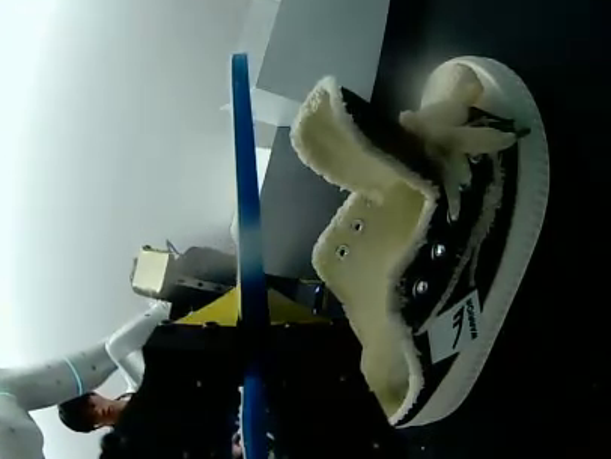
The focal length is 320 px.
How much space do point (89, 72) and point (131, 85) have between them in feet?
0.78

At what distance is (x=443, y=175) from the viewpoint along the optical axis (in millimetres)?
143

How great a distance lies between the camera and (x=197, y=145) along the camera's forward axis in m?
1.41

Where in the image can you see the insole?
(246, 184)

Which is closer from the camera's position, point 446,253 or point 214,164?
point 446,253

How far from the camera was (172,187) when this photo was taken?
1413 millimetres

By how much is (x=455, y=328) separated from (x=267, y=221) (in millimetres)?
526

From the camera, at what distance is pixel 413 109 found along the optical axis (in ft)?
0.94

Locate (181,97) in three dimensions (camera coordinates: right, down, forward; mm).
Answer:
(-579, -620, 1317)

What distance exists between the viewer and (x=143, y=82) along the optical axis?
122.9 centimetres

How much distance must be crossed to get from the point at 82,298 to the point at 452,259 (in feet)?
5.79

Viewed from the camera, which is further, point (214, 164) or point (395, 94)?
point (214, 164)

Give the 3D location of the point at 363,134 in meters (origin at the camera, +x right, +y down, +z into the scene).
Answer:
(0.023, -0.036, 0.117)

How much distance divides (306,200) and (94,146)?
1.27m

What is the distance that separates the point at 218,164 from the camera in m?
1.47

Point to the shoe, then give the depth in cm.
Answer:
(434, 229), 13.8 cm

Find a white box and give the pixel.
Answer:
(328,18)

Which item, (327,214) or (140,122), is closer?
(327,214)

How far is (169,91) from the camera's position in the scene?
1288mm

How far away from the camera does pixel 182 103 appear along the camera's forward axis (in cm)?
132.8
